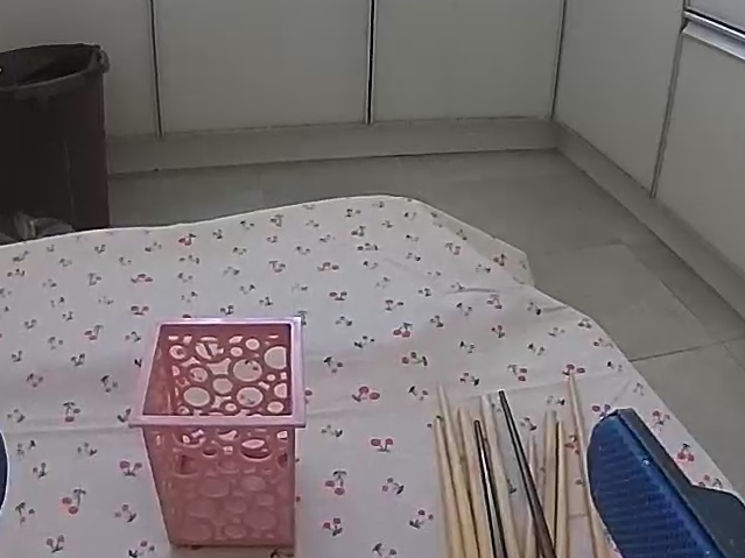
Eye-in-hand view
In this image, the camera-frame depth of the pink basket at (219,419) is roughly 30.0 centimeters.
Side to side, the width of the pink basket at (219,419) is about 6.8 centimeters.
